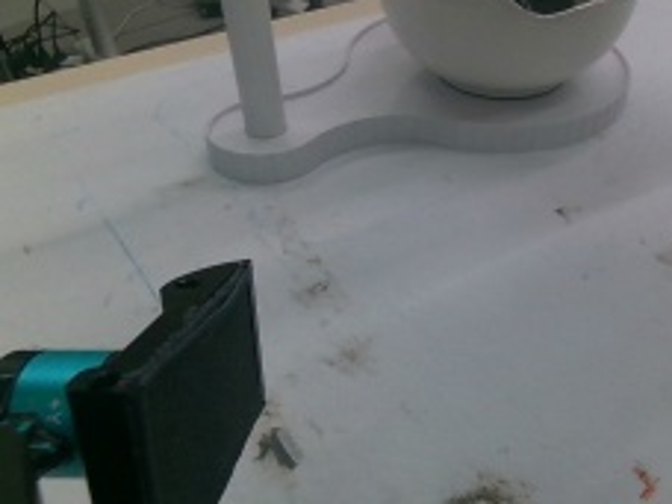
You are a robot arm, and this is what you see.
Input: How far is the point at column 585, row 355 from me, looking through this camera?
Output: 0.218 meters.
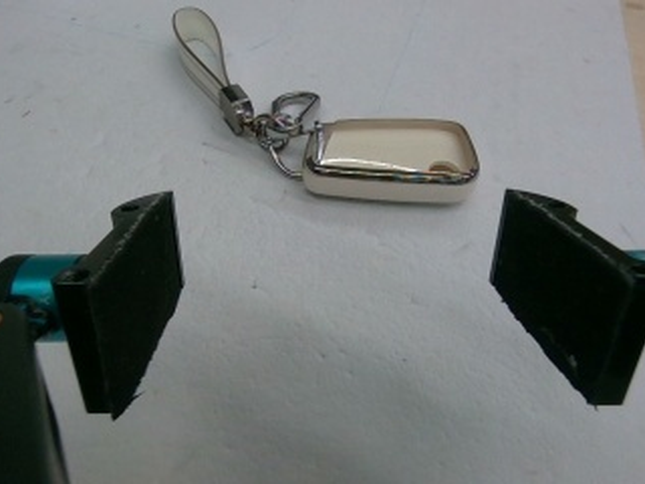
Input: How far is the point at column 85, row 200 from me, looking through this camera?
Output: 0.161 meters.
